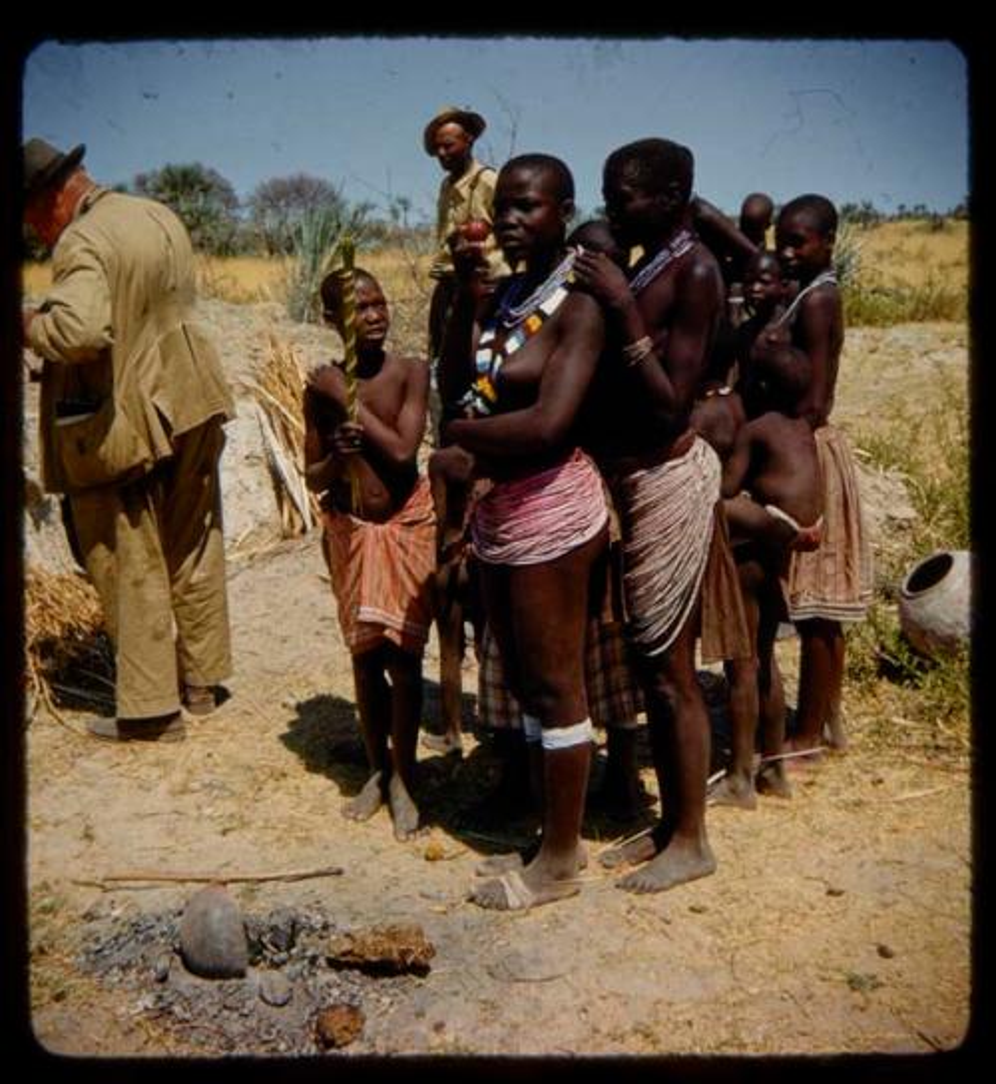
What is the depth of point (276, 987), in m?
3.262
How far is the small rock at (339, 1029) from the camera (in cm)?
305.7
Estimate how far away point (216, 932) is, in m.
3.342
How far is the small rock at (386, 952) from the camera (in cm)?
331.1
